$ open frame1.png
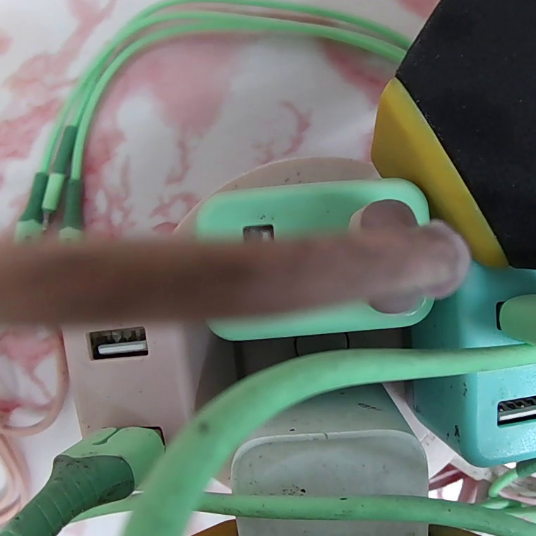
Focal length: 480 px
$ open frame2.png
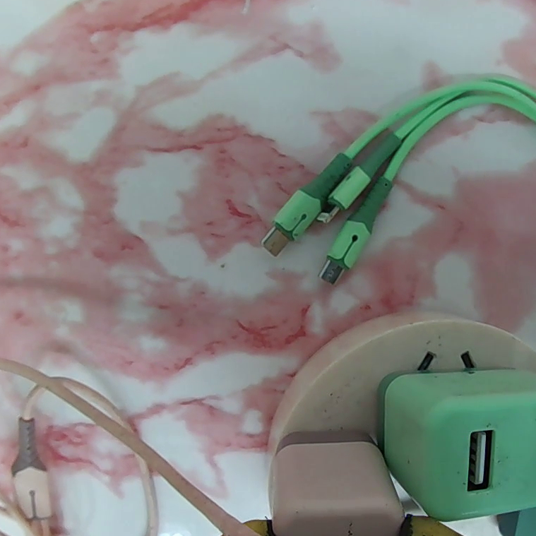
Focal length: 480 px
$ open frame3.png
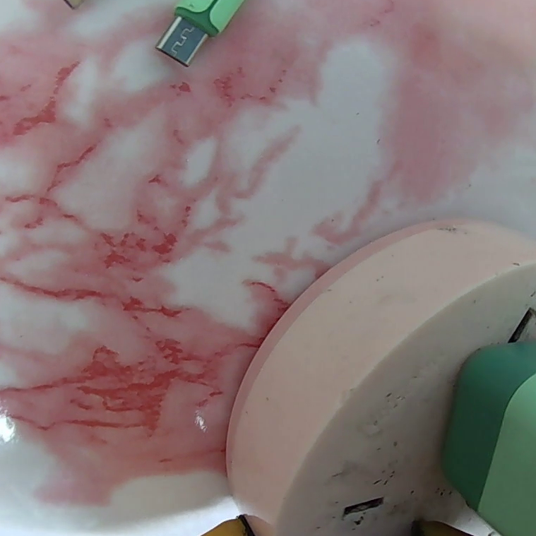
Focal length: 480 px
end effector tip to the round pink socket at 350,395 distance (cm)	4.1
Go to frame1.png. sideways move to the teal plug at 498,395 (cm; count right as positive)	3.5
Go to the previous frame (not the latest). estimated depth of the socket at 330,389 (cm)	12.4
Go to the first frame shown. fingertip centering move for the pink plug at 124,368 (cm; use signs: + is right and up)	-3.4, 3.5
